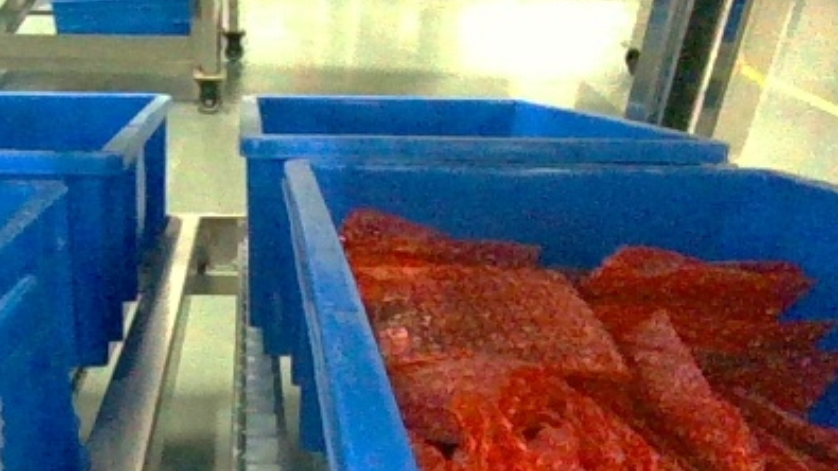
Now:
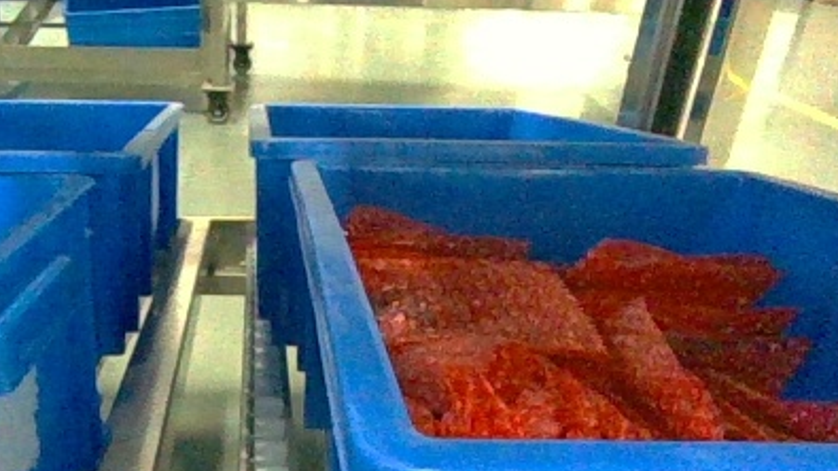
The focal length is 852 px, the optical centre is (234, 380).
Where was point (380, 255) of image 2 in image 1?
[380, 263]
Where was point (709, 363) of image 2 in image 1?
[737, 381]
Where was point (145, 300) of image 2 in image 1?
[130, 306]
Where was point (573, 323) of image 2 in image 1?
[591, 339]
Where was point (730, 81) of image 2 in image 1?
[742, 70]
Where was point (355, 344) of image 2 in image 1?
[360, 396]
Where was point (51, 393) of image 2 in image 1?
[20, 426]
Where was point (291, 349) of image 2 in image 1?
[285, 359]
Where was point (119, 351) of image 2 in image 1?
[102, 362]
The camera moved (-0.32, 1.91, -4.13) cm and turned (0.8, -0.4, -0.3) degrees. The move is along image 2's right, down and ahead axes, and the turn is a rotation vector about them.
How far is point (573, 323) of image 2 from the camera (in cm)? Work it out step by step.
Same point in image 1: (591, 339)
Lens distortion: small
Without the rotation = (591, 339) rotated by (-0.8, 0.4, 0.3) degrees = (598, 353)
Parallax in y = 353 − 323 = 30 px
Pixels from centre = 353 − 380 = -27 px
Depth = (focal length × move down − pixels from centre × move ahead) ÷ parallax = (852 × 1.91 − (-27) × (-4.13)) ÷ 30 = (1627.32 − 111.51) ÷ 30 = 1515.81 ÷ 30 = 50.5 cm
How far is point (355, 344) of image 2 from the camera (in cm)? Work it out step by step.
Same point in image 1: (360, 396)
Lens distortion: small
Without the rotation = (360, 396) rotated by (-0.8, 0.4, 0.3) degrees = (366, 409)
Parallax in y = 409 − 344 = 65 px
Pixels from centre = 409 − 380 = 29 px
Depth = (focal length × move down − pixels from centre × move ahead) ÷ parallax = (852 × 1.91 − 29 × (-4.13)) ÷ 65 = (1627.32 − (-119.77)) ÷ 65 = 1747.09 ÷ 65 = 26.9 cm
